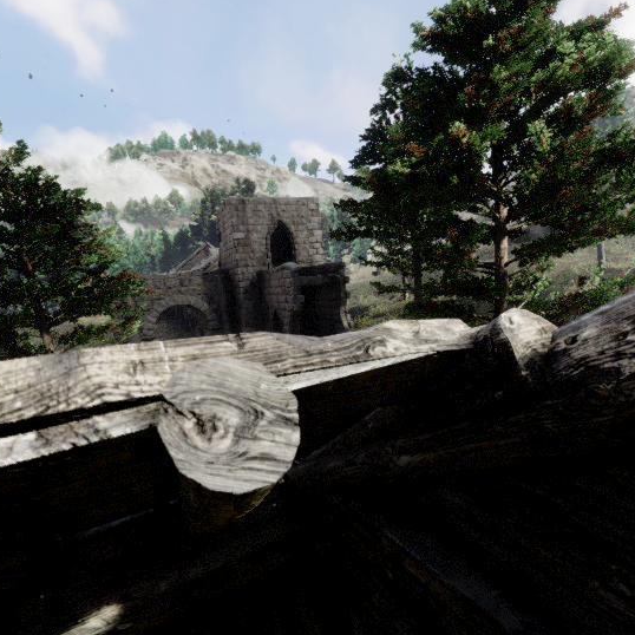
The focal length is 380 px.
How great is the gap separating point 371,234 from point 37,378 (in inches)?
662

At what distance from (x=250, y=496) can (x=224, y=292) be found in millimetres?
25597

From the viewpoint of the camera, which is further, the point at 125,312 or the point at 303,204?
the point at 303,204

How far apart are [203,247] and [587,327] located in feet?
159

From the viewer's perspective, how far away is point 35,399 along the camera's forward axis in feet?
2.28

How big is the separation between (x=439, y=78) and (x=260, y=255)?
57.9 ft

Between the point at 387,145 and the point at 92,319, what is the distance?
43030 millimetres

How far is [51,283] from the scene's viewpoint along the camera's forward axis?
1040cm

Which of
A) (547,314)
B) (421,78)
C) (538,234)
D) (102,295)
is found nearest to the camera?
(421,78)

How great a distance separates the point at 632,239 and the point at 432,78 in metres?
34.0

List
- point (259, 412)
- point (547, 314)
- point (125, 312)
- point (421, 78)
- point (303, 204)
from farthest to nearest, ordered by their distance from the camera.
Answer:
point (303, 204) > point (125, 312) > point (547, 314) > point (421, 78) > point (259, 412)

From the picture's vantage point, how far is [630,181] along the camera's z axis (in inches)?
209

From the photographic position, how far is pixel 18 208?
31.9 feet

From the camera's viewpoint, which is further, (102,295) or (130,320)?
(130,320)

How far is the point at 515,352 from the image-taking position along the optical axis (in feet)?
3.45

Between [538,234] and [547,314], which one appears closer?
[547,314]

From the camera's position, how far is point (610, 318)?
962 mm

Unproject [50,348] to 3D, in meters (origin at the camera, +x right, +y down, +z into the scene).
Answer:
(-7.87, 0.95, 11.20)

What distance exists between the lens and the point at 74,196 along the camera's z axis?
36.8 feet

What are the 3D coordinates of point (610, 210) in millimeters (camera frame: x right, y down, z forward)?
(4340, -1567, 5608)

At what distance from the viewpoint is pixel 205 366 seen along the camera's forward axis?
0.80m

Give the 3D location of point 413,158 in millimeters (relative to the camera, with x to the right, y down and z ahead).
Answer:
(1548, -2541, 6192)

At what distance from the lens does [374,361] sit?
3.30 ft
